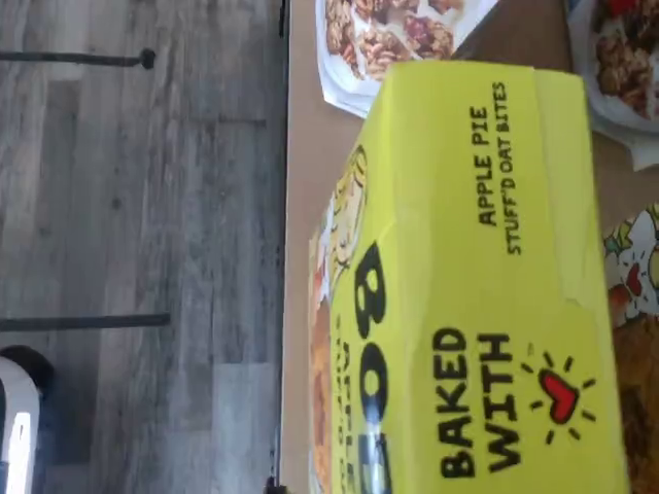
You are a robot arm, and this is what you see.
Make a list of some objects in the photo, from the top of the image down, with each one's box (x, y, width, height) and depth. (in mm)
colorful printed food package: [316, 0, 182, 117]; 258 mm
colorful printed food package: [568, 0, 91, 170]; 285 mm
granola cluster: [325, 0, 36, 78]; 269 mm
granola cluster: [404, 15, 49, 45]; 230 mm
granola cluster: [358, 28, 53, 52]; 252 mm
colorful printed food package: [309, 62, 319, 432]; 128 mm
colorful printed food package: [603, 205, 56, 289]; 239 mm

